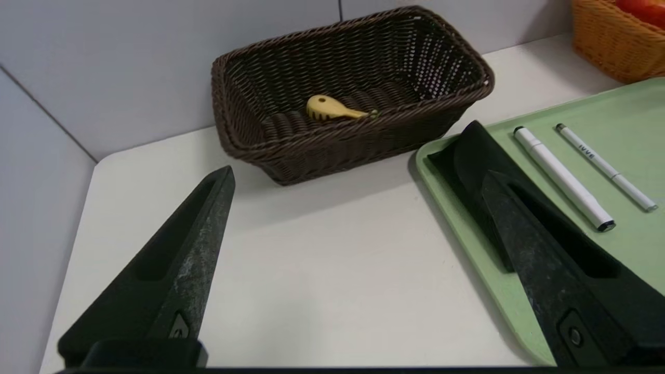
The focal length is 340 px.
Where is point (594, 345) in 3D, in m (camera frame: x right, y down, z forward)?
(0.055, 0.033, 0.069)

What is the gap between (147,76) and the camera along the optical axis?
43.4 centimetres

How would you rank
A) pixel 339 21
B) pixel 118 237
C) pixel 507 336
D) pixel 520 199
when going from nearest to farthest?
pixel 520 199 → pixel 507 336 → pixel 118 237 → pixel 339 21

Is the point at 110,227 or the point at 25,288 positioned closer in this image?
the point at 25,288

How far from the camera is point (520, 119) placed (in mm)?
428

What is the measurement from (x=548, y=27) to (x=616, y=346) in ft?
2.062

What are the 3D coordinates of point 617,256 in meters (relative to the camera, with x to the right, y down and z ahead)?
(0.273, 0.068, 0.314)

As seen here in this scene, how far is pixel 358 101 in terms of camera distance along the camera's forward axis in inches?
19.21

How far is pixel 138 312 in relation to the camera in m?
0.065

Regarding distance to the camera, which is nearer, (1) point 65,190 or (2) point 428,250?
(2) point 428,250

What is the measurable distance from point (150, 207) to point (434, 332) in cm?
36.4

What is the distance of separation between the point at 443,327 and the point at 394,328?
0.043m

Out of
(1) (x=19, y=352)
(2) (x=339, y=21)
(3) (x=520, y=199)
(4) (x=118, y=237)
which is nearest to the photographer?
(3) (x=520, y=199)

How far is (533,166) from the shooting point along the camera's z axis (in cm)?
38.9

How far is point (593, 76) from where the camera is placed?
478 millimetres

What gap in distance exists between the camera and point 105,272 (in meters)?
0.377

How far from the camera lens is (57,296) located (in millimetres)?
369

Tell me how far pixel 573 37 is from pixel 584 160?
244mm

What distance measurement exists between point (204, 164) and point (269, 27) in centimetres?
20.2

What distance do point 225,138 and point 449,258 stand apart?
10.08 inches

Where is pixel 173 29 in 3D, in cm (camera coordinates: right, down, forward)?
(-18.7, -18.7, 40.1)

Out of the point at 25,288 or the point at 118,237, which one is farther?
the point at 118,237

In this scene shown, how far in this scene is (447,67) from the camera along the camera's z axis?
1.353ft
